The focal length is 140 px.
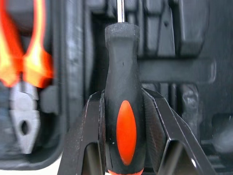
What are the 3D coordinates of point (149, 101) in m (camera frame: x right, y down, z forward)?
(0.017, 0.007, 0.076)

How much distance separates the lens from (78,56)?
0.329 feet

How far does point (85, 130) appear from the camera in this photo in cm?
6.0

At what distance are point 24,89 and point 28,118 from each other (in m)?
0.024

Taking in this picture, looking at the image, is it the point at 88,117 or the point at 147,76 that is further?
the point at 147,76

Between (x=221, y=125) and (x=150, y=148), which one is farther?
(x=221, y=125)

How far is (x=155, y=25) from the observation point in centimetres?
11.1

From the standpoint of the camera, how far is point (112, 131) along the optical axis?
0.073m

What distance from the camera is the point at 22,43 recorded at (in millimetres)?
120

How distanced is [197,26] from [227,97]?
0.064m

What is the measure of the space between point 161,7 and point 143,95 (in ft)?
0.245

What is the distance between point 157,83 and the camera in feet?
0.393

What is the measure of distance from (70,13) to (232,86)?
0.458 feet

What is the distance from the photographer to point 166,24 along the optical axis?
11.1 cm

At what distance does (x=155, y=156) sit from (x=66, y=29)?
0.096 metres

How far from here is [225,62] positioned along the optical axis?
0.115m

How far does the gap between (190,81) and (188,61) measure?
1.6cm

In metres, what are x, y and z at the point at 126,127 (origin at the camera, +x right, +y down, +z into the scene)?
(0.005, 0.020, 0.071)

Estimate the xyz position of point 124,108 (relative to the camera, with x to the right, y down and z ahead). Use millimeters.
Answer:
(4, 11, 73)

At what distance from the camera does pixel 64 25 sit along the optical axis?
0.327ft

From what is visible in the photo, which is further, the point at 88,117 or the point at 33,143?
the point at 33,143
